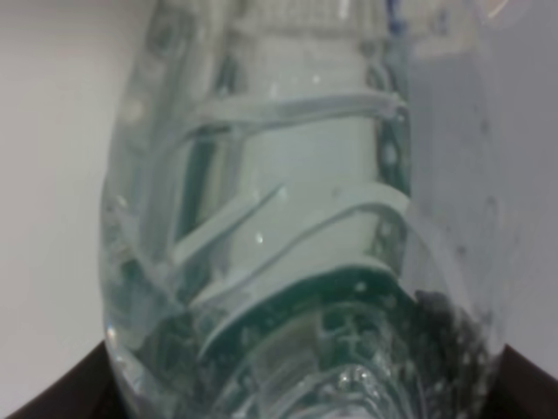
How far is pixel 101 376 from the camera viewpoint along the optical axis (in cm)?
8.4

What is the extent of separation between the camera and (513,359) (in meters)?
0.088

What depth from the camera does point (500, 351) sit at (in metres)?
0.093

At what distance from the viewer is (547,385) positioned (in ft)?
0.262

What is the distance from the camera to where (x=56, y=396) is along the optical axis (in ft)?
0.261

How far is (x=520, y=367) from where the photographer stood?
85 millimetres

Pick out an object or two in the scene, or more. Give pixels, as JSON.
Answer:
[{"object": "clear ribbed bottle", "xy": [279, 219]}]

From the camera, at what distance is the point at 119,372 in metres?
0.086
